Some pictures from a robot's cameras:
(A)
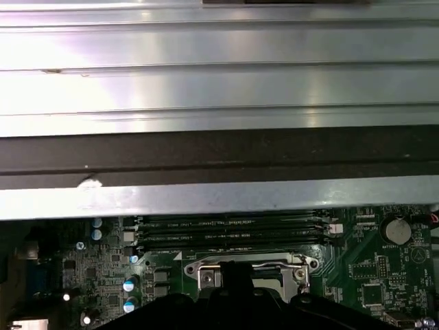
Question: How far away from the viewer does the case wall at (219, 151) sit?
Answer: Approx. 6.1 centimeters

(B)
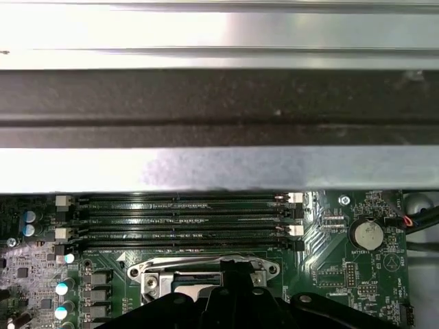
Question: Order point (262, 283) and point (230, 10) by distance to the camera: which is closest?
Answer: Point (262, 283)

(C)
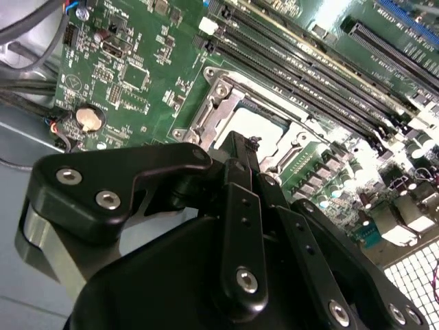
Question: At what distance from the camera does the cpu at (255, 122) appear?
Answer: Approx. 19.4 centimeters

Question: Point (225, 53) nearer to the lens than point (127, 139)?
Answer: Yes

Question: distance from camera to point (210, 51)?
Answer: Approx. 16.3 centimeters

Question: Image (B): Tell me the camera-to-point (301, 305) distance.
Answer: Approx. 10.5 centimeters

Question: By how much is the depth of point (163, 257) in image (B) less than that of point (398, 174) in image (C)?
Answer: 2.8 centimeters

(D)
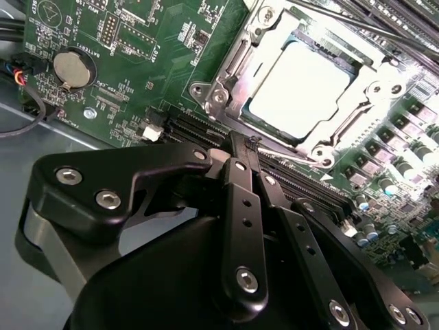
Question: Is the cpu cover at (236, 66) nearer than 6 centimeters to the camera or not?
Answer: No

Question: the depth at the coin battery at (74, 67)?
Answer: Approx. 14.7 centimeters

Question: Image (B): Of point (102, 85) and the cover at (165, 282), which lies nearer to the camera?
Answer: Point (102, 85)

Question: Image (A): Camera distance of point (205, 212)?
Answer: Approx. 6.1 centimeters

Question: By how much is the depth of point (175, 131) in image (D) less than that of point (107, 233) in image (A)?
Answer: 4.0 centimeters

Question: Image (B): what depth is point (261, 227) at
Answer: Approx. 18.5 centimeters

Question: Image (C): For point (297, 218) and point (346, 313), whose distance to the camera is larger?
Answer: Point (297, 218)

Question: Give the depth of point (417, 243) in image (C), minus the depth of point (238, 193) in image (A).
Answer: 15.8 centimeters

